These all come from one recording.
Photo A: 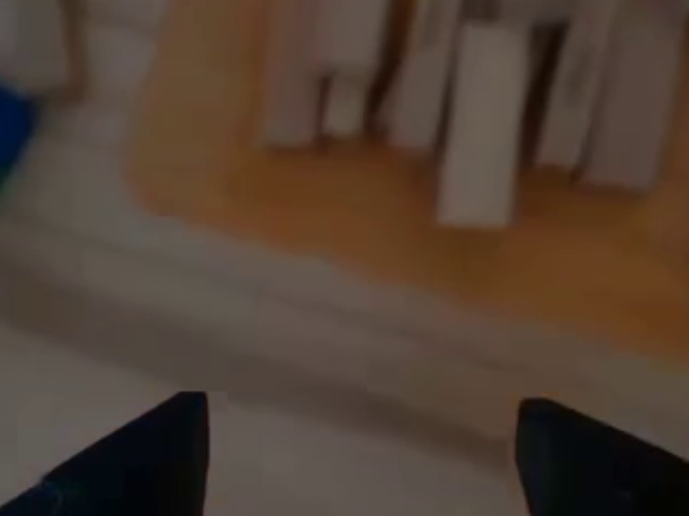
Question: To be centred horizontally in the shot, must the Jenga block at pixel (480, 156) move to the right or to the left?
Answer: left

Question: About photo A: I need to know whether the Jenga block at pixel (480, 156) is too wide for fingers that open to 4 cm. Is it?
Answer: nope

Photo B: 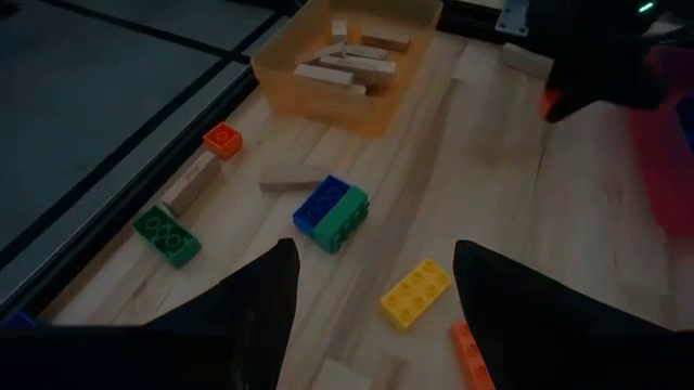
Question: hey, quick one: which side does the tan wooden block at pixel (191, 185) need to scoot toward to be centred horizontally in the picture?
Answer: right

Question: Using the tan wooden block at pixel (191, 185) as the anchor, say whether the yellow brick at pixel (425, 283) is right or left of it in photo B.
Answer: right

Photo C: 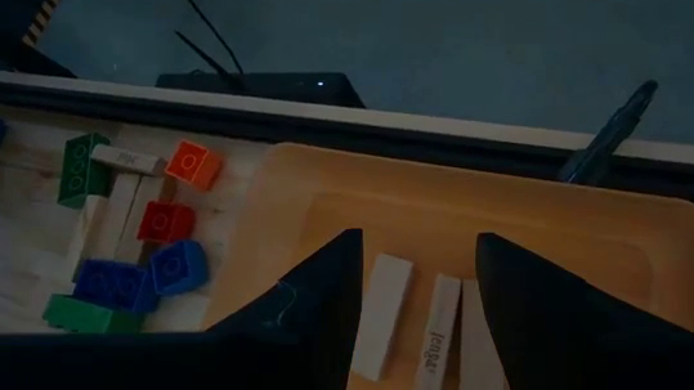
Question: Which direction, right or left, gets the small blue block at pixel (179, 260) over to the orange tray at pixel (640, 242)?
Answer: right

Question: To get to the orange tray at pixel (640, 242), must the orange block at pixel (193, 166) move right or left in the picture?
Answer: right

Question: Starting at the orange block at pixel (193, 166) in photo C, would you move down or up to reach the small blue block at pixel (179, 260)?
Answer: down

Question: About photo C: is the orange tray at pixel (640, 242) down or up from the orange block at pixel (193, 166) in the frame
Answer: down

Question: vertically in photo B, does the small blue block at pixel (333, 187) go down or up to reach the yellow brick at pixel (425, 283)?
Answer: down

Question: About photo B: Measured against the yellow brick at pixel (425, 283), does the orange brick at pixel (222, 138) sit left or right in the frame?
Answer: left

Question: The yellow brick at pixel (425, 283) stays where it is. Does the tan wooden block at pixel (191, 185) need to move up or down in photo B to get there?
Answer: down

